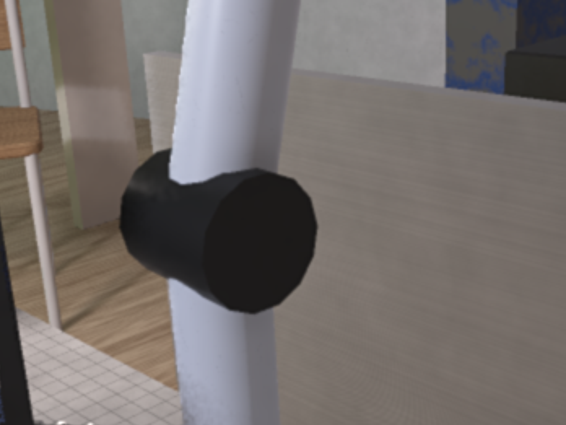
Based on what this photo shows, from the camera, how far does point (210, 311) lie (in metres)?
0.367

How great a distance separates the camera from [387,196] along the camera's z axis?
80.1 centimetres

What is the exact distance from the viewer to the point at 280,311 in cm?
94.0

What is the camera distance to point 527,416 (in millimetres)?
754

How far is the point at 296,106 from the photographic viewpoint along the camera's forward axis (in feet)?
2.793

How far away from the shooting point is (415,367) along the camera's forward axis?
2.717ft

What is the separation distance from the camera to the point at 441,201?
762 mm
